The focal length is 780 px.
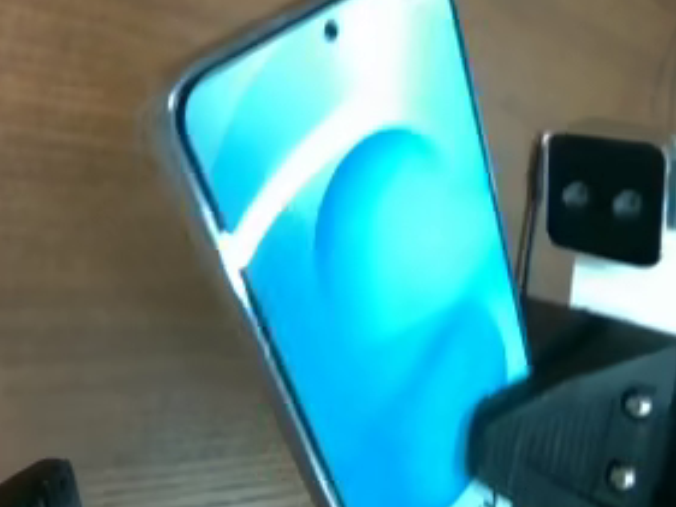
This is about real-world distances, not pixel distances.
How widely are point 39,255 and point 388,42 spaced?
18.2 centimetres

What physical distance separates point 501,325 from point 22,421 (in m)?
0.19

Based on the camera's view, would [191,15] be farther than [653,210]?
Yes

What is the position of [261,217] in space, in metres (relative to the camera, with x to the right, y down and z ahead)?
(-0.012, -0.006, 0.129)

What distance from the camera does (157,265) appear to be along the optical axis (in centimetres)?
30.7

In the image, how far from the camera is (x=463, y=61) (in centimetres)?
15.6

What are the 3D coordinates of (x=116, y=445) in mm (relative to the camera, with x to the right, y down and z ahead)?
(-84, 74, 312)

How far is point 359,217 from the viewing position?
14.5 centimetres

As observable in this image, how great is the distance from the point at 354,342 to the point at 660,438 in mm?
121

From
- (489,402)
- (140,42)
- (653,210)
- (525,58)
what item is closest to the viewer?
(489,402)

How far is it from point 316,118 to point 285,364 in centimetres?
4.3

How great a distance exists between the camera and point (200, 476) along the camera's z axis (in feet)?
1.11

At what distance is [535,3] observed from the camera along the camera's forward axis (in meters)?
0.41

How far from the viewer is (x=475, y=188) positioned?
16.7 cm

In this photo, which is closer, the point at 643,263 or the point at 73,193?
the point at 643,263

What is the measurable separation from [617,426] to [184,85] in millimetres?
154

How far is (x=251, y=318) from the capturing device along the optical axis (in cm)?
13.4

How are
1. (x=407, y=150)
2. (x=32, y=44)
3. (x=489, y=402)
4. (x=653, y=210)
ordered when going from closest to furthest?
(x=407, y=150) < (x=489, y=402) < (x=653, y=210) < (x=32, y=44)

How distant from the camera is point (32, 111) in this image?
26.8cm

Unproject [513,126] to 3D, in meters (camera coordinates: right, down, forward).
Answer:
(0.097, -0.070, 0.419)

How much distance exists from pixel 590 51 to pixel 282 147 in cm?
37.2

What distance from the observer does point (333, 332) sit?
147 millimetres

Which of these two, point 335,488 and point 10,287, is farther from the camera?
point 10,287
